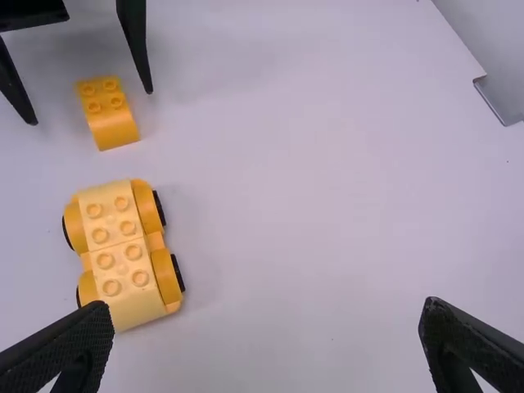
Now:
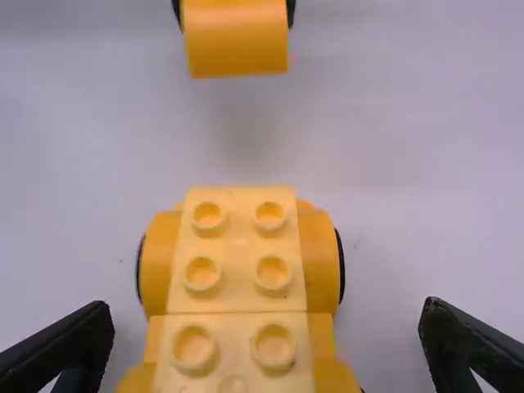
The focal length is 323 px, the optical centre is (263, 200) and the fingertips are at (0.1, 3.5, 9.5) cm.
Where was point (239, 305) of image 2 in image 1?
[117, 241]
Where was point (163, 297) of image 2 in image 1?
[85, 246]
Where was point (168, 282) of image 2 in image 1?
[85, 240]
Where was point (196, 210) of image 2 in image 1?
[86, 208]
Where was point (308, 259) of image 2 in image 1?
[142, 212]
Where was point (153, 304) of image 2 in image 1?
[80, 248]
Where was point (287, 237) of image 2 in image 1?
[131, 210]
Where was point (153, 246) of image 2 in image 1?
[70, 224]
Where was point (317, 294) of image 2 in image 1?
[149, 226]
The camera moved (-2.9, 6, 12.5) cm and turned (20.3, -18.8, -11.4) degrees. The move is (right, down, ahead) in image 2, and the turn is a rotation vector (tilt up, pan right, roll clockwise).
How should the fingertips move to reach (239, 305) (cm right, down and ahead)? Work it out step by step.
Same point in image 1: (117, 241)
Lens distortion: small
Corrected for the turn = (117, 241) rotated by (-20.3, 18.8, 11.4) degrees = (208, 337)
Shift in y = 337 − 305 = 32 px
Pixels from centre = 337 − 200 = 137 px
Depth = (focal length × move down − pixels from centre × move ahead) ÷ shift = (323 × 6 − 137 × 12.5) ÷ 32 = (1938 − 1712.5) ÷ 32 = 225.5 ÷ 32 = 7.0 cm
Right of the camera = (x − centre x) × depth ÷ focal length = (239 − 263) × 7.0 ÷ 323 = -0.5 cm
Down from the camera = (y − centre y) × depth ÷ focal length = (305 − 200) × 7.0 ÷ 323 = 2.3 cm
From the fingertips = (right, down, depth) − fingertips = (-0.5, 2.3, 7.0) − (0.1, 3.5, 9.5) = (-0.6, -1.2, -2.5) cm
Between the fingers? no
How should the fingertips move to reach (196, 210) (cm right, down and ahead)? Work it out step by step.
Same point in image 1: (86, 208)
Lens distortion: small
Corrected for the turn = (86, 208) rotated by (-20.3, 18.8, 11.4) degrees = (192, 297)
Shift in y = 297 − 210 = 87 px
Pixels from centre = 297 − 200 = 97 px
Depth = (focal length × move down − pixels from centre × move ahead) ÷ shift = (323 × 6 − 97 × 12.5) ÷ 87 = (1938 − 1212.5) ÷ 87 = 725.5 ÷ 87 = 8.3 cm
Right of the camera = (x − centre x) × depth ÷ focal length = (196 − 263) × 8.3 ÷ 323 = -1.7 cm
Down from the camera = (y − centre y) × depth ÷ focal length = (210 − 200) × 8.3 ÷ 323 = 0.3 cm
From the fingertips = (right, down, depth) − fingertips = (-1.7, 0.3, 8.3) − (0.1, 3.5, 9.5) = (-1.8, -3.2, -1.2) cm
Between the fingers? no
